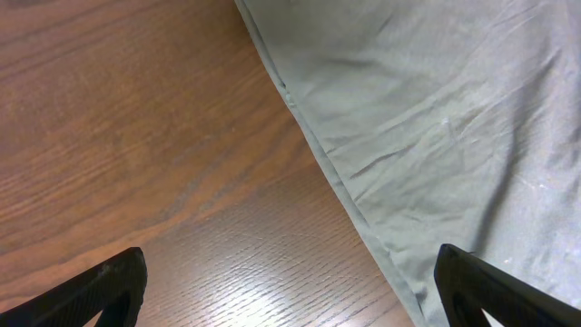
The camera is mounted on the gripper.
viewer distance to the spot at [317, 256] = 27.5 cm.
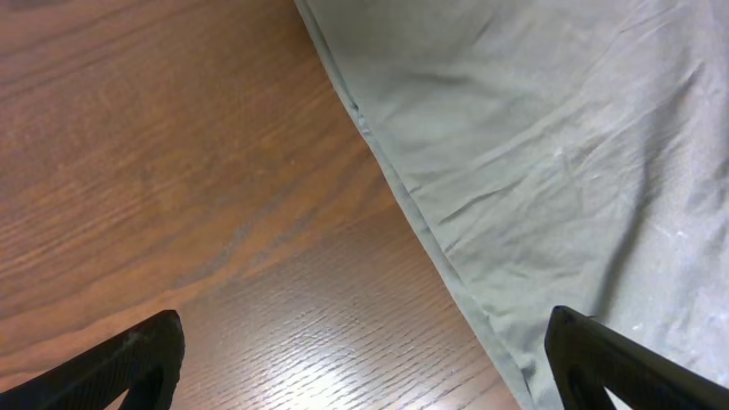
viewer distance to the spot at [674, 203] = 27.2 cm.
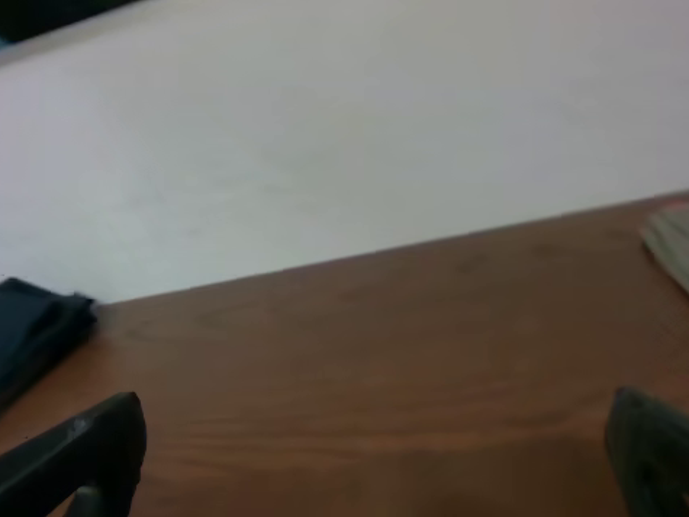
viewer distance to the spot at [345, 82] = 53.6 cm.
